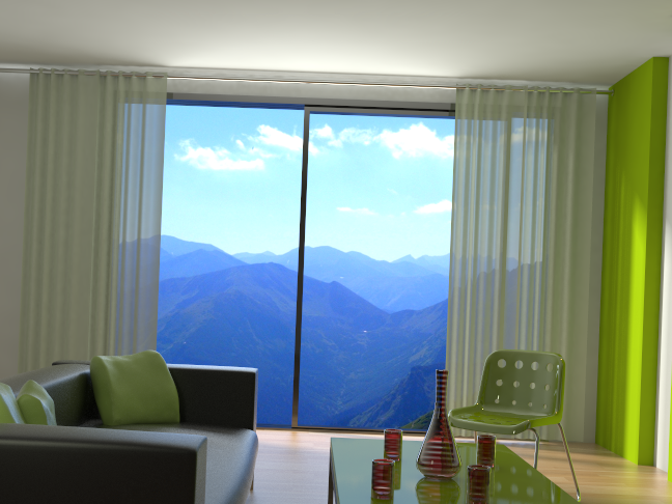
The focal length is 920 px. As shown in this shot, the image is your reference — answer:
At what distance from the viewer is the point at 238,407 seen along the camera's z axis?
4.47 meters

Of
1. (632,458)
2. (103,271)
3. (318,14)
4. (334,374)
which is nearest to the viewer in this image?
(318,14)

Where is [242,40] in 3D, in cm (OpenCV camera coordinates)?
(-61, -136, 600)

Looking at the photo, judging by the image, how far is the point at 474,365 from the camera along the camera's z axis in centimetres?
674

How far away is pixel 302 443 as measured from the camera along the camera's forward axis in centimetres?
621

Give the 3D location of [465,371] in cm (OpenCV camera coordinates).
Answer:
(94, 88, 672)

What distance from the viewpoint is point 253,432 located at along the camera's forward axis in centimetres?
434

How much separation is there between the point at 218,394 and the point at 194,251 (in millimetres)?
8503

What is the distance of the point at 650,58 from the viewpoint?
6118 mm

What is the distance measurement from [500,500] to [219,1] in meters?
3.34

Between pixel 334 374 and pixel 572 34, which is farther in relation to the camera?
pixel 334 374

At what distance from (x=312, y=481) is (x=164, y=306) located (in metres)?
8.10

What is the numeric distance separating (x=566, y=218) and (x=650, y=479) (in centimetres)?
209

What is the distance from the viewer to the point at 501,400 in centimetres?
493

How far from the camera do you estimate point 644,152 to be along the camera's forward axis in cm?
613

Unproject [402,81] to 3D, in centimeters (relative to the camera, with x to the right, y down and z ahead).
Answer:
(50, -127, 693)

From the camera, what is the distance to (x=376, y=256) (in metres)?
13.1

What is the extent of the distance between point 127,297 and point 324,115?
7014 millimetres

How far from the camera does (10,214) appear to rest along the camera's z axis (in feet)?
22.3

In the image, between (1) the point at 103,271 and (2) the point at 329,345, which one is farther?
(2) the point at 329,345

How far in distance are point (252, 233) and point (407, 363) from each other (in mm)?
2844

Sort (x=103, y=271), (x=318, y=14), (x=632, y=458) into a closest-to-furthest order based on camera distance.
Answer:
1. (x=318, y=14)
2. (x=632, y=458)
3. (x=103, y=271)

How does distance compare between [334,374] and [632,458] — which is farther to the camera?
[334,374]
